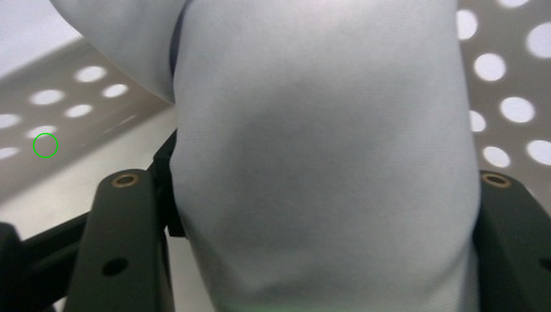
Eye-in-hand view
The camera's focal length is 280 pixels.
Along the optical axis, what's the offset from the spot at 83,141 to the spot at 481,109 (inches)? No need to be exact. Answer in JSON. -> {"result_in": -1}
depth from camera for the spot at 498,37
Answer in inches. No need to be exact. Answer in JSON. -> {"result_in": 3}
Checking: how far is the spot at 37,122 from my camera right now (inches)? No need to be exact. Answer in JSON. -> {"result_in": 4}
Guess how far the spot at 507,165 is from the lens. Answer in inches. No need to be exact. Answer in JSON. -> {"result_in": 4}
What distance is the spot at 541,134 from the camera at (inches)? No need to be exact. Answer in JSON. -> {"result_in": 3}
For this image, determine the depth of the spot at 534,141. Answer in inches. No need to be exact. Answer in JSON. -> {"result_in": 3}
